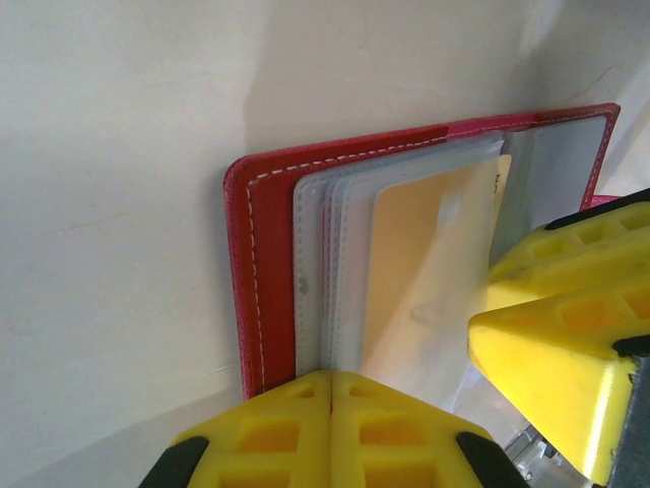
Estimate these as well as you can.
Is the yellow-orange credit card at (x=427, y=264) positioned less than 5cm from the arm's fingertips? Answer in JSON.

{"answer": true}

